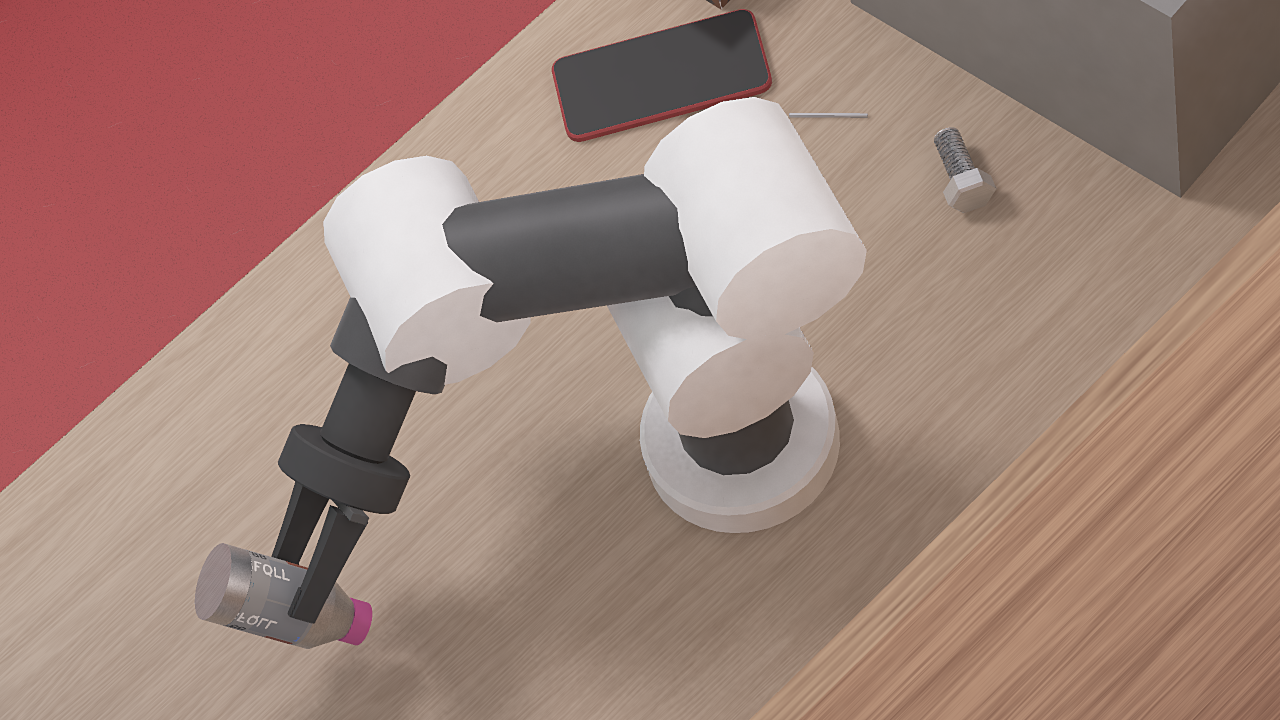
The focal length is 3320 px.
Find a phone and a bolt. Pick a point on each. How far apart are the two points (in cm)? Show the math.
Phone: pixel (661, 75), depth ≈ 245.3 cm
Bolt: pixel (962, 173), depth ≈ 233.9 cm
Gap across the image ≈ 22.6 cm
Depth gap = 245.3 - 233.9 = 11.4 cm
Total distance = sqrt(gap across the image^2 + depth gap^2) = sqrt(22.6^2 + 11.4^2) = 25.3 cm
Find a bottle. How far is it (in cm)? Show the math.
Pixel: (268, 599)
Edges: (199, 577), (369, 626)
Span in pixels = sqrt((369 - 199)^2 + (626 - 577)^2) = 177 px
Physical span ≈ 11.8 cm
Distance from the camera = focal length * physical span / span in pixels = 3320 * 11.8 / 177 = 221.3 cm
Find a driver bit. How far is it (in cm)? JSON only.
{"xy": [829, 115], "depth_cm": 241.6}
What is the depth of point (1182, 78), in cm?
221.9
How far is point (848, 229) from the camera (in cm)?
202.9
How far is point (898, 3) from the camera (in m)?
2.41
